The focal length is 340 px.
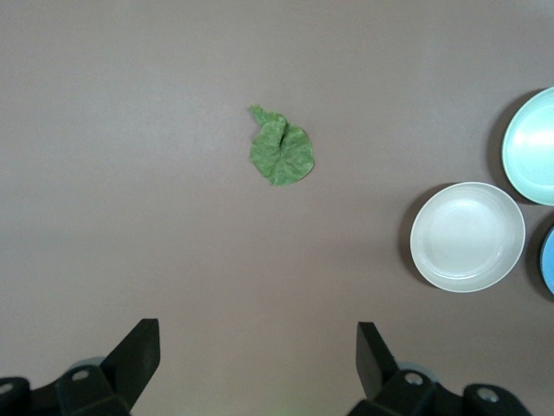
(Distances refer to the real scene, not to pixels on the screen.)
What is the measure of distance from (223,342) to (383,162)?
0.456 metres

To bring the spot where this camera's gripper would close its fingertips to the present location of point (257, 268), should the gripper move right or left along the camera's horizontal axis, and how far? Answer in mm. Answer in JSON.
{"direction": "left", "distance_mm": 31}

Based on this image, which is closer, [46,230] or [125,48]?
[125,48]

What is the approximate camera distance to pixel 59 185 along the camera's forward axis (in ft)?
2.015

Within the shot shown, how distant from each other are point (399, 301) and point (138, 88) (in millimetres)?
610

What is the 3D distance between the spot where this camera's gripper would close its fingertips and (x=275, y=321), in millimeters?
503

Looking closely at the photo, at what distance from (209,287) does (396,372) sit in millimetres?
562

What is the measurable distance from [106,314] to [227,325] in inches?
9.44

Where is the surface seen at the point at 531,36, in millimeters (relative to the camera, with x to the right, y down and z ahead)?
(413, -287, 548)

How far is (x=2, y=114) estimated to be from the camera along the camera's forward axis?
596 mm

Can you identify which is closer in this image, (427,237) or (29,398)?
(29,398)

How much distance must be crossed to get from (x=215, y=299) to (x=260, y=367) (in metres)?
0.165

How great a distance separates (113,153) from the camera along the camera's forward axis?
0.602 m

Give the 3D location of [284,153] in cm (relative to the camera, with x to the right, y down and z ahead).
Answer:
(0.8, -10.1, 58.8)

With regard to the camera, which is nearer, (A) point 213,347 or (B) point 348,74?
(B) point 348,74

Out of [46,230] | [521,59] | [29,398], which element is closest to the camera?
[29,398]

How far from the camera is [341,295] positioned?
0.632 meters

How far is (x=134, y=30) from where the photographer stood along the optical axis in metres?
0.566

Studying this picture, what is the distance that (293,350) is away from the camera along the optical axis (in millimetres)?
653

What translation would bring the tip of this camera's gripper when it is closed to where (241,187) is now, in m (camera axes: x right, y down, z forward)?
(-0.058, -0.106, 0.441)

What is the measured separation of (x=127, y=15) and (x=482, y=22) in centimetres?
59.2

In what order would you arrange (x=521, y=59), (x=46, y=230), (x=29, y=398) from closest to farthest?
(x=29, y=398) → (x=521, y=59) → (x=46, y=230)

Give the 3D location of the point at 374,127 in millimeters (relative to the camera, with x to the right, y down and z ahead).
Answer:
(164, -145, 580)

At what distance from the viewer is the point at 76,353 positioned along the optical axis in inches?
26.34

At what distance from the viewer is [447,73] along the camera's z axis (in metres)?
0.561

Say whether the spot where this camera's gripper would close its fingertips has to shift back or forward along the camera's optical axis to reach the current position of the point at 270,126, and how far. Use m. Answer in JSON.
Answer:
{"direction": "forward", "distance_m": 0.405}

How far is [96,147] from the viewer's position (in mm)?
601
